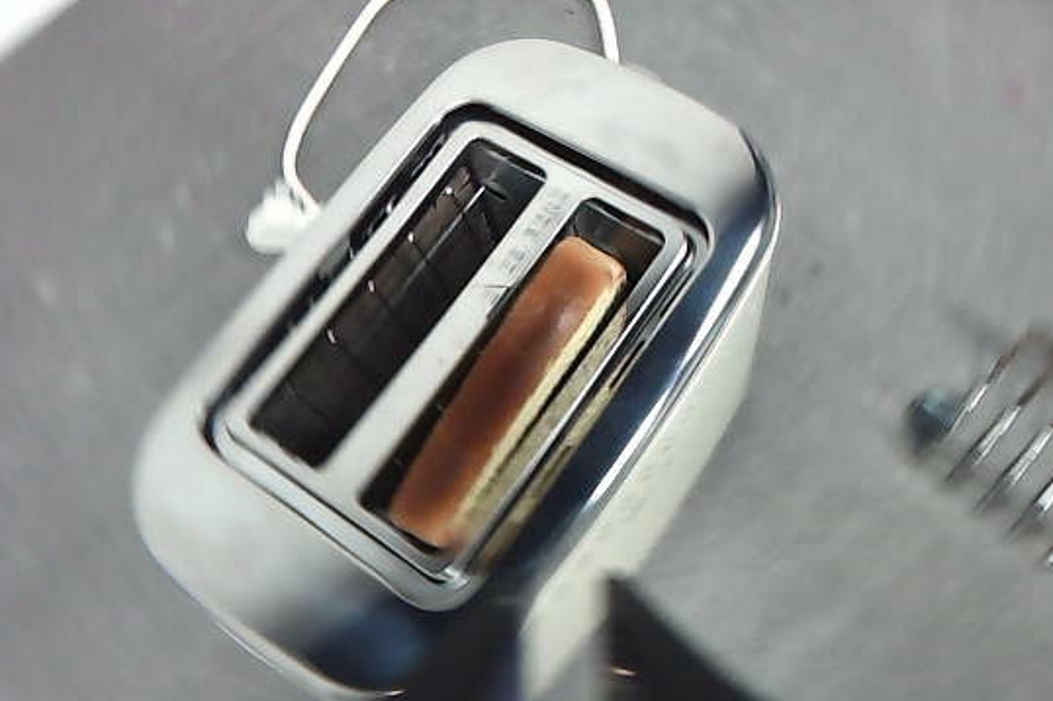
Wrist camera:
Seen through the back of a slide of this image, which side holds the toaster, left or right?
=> Right.
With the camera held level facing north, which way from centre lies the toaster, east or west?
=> West.
